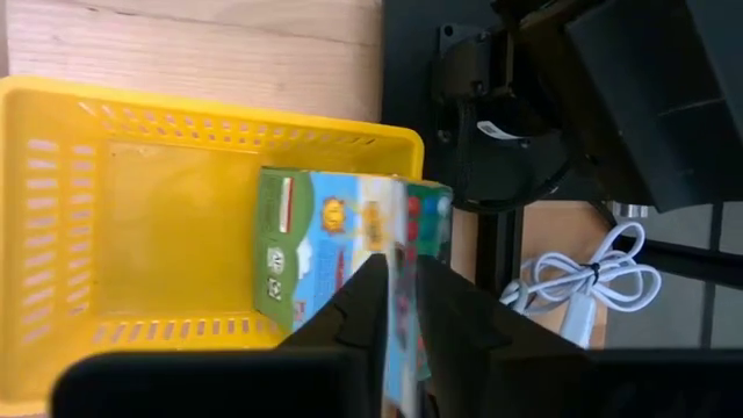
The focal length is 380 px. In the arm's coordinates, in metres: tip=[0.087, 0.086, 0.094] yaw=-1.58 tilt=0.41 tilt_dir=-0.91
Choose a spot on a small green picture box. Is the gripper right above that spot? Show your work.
Small green picture box: pixel (338, 249)
Spot straight below the gripper: (329, 221)
Offset right in the image: about -0.014 m (measured in the arm's xy plane; from this camera angle, the point appears right of the landing spot)
Offset up in the image: about 0.002 m
Image right, in the arm's axes = (cos(yaw), sin(yaw)) = (cos(-1.58), sin(-1.58)) = (-0.009, -1.000)
Image up, in the arm's axes = (-sin(yaw), cos(yaw)) = (1.000, -0.009)
Move = offset right * image right + offset up * image up = -0.014 * (-0.009, -1.000) + 0.002 * (1.000, -0.009) = (0.002, 0.014) m
New position = tip + move = (0.087, 0.086) + (0.002, 0.014) = (0.089, 0.100) m
Distance to move = sqrt(0.002^2 + 0.014^2) = 0.014 m
Lined up (within 0.02 m)? 0.014 < 0.02, so yes
